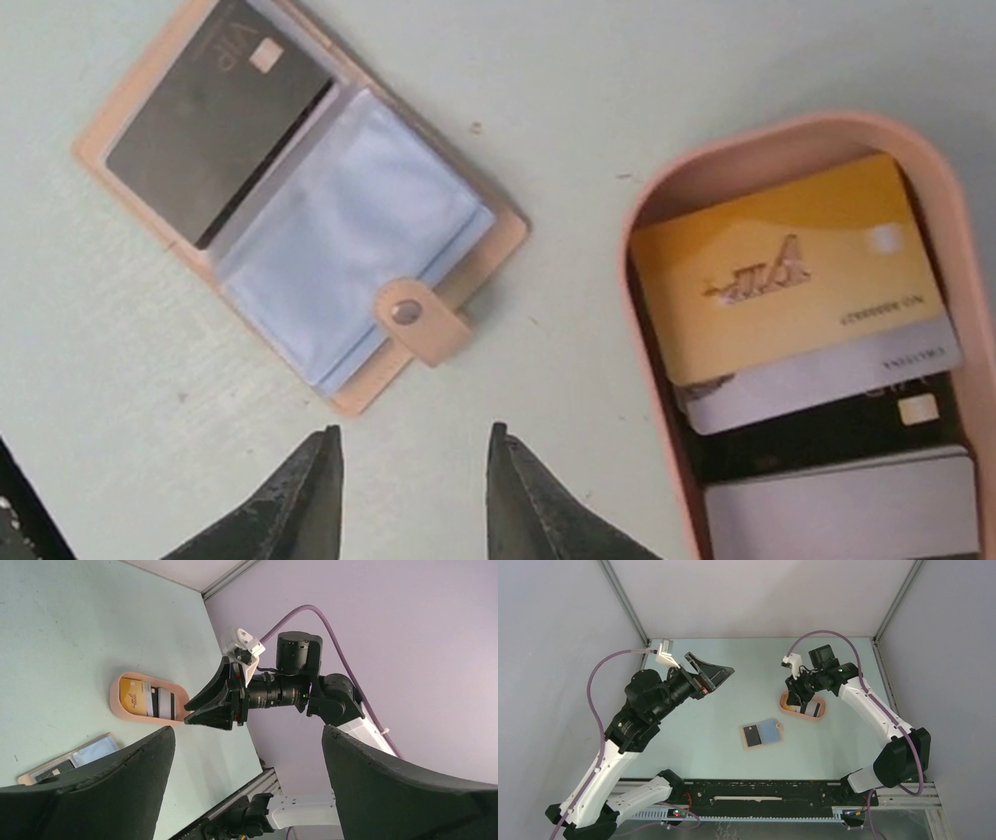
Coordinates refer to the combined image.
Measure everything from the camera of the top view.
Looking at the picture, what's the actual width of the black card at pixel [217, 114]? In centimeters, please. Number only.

5.4

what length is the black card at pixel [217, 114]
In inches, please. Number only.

3.3

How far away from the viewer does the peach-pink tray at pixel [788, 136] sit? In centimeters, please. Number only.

26.0

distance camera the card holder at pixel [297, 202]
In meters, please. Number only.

0.327

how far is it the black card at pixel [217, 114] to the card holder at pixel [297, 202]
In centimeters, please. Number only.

4.6

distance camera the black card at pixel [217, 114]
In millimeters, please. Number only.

327

